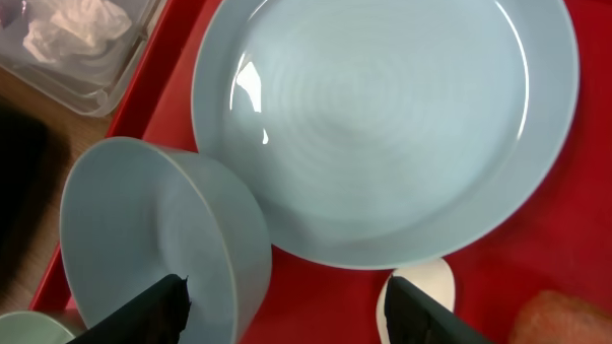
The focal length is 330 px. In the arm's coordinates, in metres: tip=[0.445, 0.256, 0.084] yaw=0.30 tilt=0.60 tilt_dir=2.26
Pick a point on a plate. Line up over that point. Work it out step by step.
Plate: at (385, 95)
Spot straight below the gripper: (320, 258)
Error right in the picture ≈ 0.034 m
Error up in the picture ≈ 0.086 m
Picture right, in the arm's axes = (cos(yaw), sin(yaw)) = (cos(0.30), sin(0.30)) = (0.955, 0.296)
Picture up, in the arm's axes = (-sin(yaw), cos(yaw)) = (-0.296, 0.955)
Move = error right · picture right + error up · picture up = 0.034 · (0.955, 0.296) + 0.086 · (-0.296, 0.955) = (0.007, 0.092) m
Goal = tip + move = (0.445, 0.256) + (0.007, 0.092) = (0.452, 0.348) m
Length of the move = √(0.007² + 0.092²) = 0.092 m
Lined up to begin with (within 0.02 m)? 0.092 ≥ 0.02, so no
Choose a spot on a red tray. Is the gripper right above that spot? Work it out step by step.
Red tray: at (545, 252)
Spot straight below the gripper: (320, 258)
Error right in the picture ≈ 0.103 m
Error up in the picture ≈ 0.005 m
Picture right, in the arm's axes = (cos(yaw), sin(yaw)) = (cos(0.30), sin(0.30)) = (0.955, 0.296)
Picture up, in the arm's axes = (-sin(yaw), cos(yaw)) = (-0.296, 0.955)
Move = error right · picture right + error up · picture up = 0.103 · (0.955, 0.296) + 0.005 · (-0.296, 0.955) = (0.097, 0.035) m
Goal = tip + move = (0.445, 0.256) + (0.097, 0.035) = (0.542, 0.291) m
Length of the move = √(0.097² + 0.035²) = 0.103 m
Lined up (within 0.02 m)? 0.103 ≥ 0.02, so no
